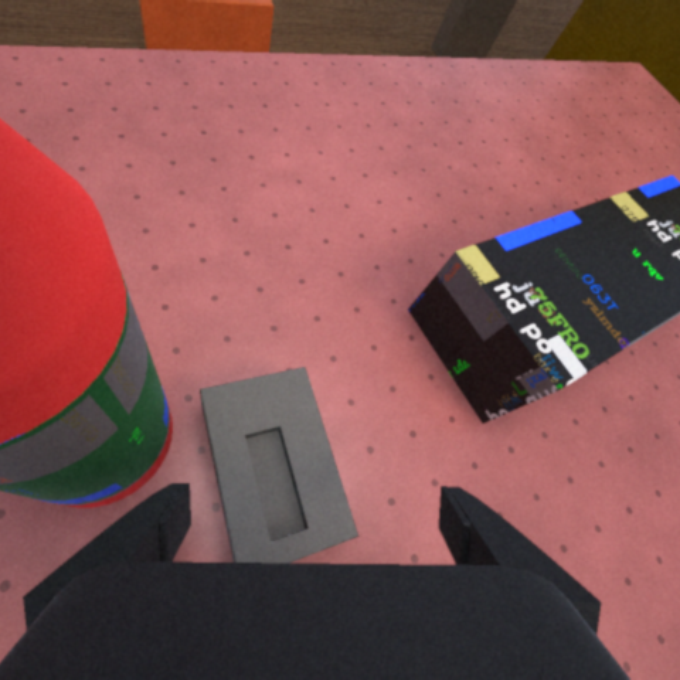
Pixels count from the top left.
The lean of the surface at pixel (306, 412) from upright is 90°.
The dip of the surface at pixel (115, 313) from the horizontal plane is 90°.
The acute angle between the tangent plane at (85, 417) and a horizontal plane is 90°.
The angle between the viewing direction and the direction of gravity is 31°.
